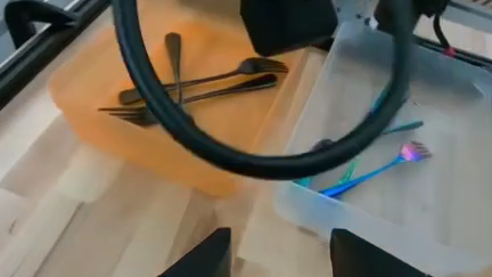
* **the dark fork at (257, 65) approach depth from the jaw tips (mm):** 371
